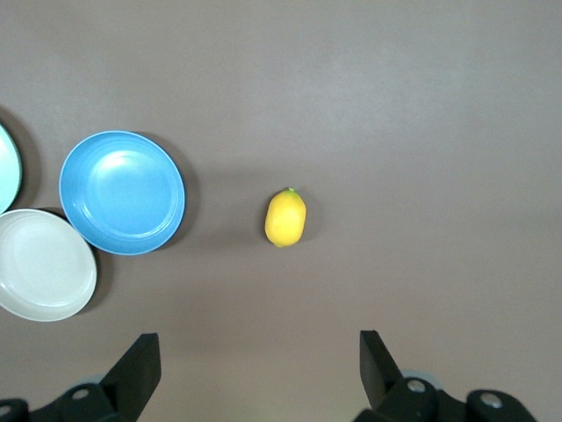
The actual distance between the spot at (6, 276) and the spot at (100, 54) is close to 15.8 inches.
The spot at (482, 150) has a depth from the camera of 20.5 inches.
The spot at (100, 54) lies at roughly 19.8 inches from the camera.
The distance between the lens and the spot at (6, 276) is 22.4 inches.
